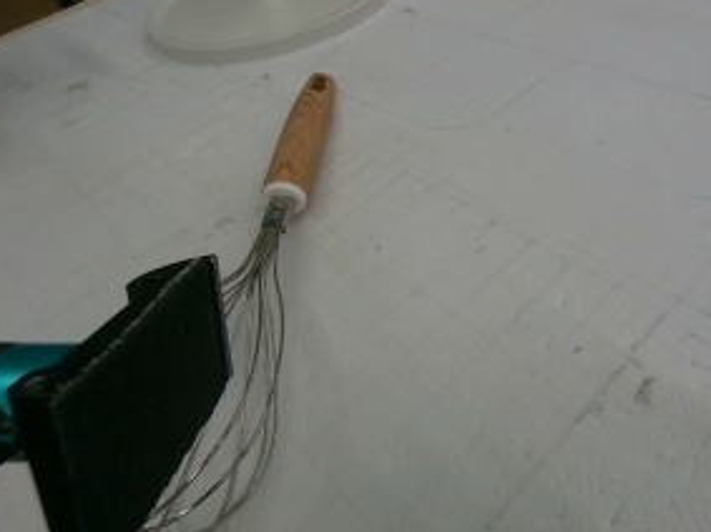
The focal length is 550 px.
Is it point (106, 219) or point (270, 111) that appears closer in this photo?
point (106, 219)

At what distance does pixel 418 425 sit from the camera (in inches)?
6.69

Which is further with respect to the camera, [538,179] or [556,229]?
[538,179]

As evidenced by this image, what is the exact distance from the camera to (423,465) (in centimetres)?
16.1

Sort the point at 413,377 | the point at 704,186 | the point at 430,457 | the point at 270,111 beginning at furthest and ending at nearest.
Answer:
the point at 270,111 → the point at 704,186 → the point at 413,377 → the point at 430,457

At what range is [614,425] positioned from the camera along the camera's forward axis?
0.153 metres

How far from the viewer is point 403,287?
0.210 m

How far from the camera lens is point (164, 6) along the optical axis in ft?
1.595

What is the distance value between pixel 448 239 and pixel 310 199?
75mm

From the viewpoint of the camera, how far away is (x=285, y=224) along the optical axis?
0.812 ft

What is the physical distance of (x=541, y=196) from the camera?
225 millimetres

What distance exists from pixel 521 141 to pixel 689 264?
10.2 centimetres

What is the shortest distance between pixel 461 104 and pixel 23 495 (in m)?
0.251

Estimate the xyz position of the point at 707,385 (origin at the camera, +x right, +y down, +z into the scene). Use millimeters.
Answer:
(105, 36, 152)

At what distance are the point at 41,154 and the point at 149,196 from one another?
0.370 ft

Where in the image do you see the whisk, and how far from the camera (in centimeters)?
(267, 254), 23.6 centimeters

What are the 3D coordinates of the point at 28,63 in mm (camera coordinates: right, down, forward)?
(-270, -169, 482)

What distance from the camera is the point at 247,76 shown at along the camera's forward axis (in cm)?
37.3
